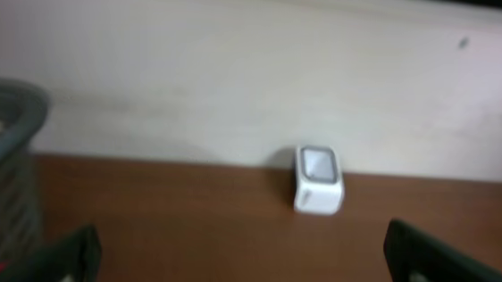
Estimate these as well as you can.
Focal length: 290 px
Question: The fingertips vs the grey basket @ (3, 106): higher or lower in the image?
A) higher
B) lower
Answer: B

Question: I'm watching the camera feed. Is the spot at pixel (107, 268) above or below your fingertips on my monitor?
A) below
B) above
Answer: A

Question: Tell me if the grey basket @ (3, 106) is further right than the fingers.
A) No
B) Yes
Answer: A

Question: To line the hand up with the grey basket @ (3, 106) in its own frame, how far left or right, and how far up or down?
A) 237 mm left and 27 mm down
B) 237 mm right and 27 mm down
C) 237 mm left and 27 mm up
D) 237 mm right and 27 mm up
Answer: A

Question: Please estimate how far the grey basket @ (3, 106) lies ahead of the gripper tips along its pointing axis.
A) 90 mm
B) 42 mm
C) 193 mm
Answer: C

